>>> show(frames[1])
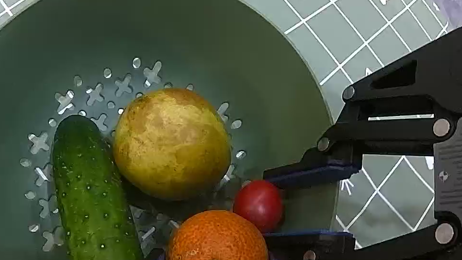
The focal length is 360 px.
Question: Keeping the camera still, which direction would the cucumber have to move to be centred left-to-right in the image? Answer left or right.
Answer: Right.

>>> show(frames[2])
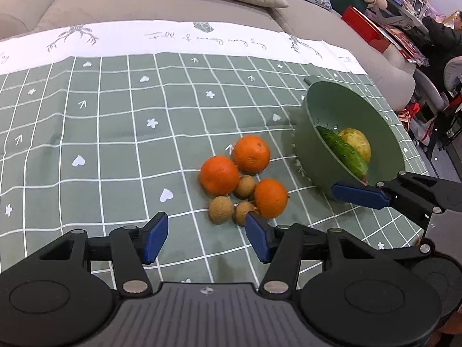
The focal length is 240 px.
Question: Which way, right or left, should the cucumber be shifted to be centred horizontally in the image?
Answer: Left.

